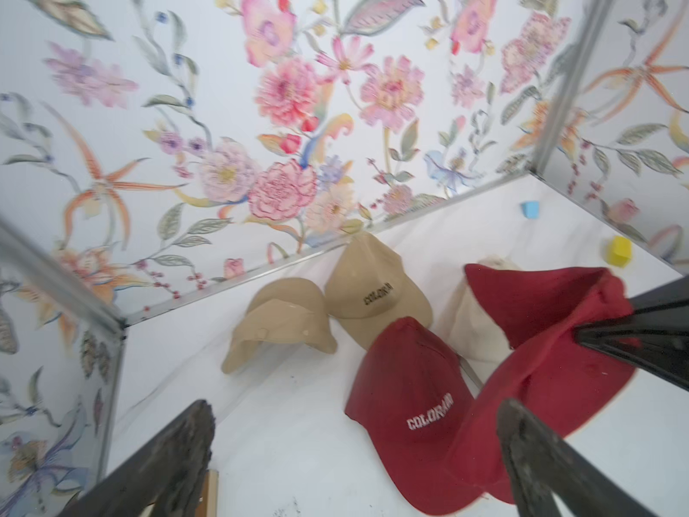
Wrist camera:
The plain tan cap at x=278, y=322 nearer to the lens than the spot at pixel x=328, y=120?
Yes
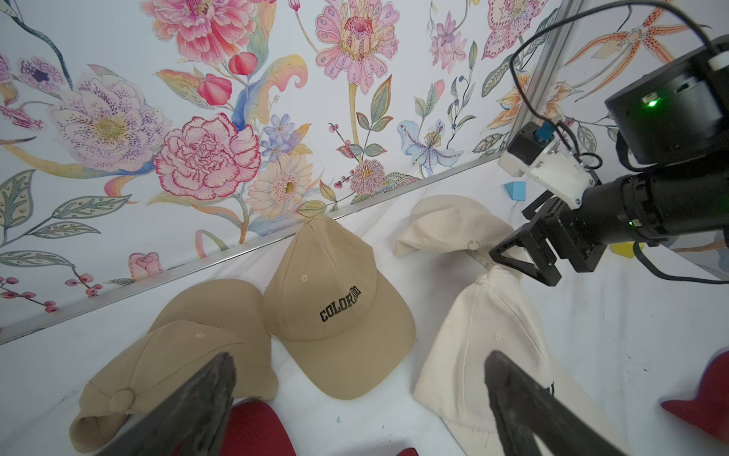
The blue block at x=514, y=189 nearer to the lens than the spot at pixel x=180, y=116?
No
